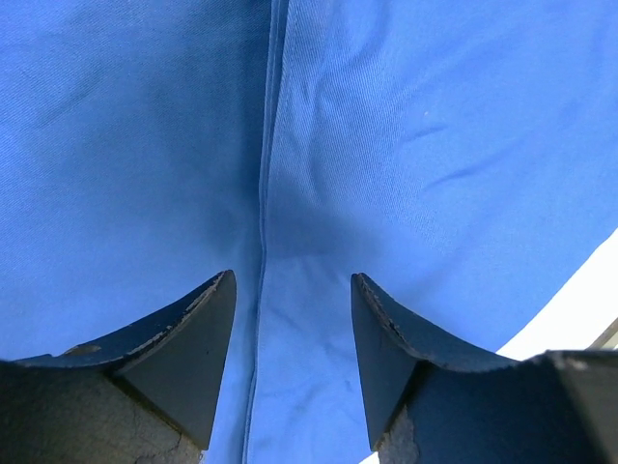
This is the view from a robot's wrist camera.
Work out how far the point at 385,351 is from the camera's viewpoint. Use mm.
88 mm
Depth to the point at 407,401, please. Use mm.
70 mm
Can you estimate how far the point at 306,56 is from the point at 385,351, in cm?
13.6 cm
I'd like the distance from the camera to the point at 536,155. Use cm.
23.4 cm
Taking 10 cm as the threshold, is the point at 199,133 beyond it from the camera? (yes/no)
yes
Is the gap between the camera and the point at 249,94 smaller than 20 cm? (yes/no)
yes
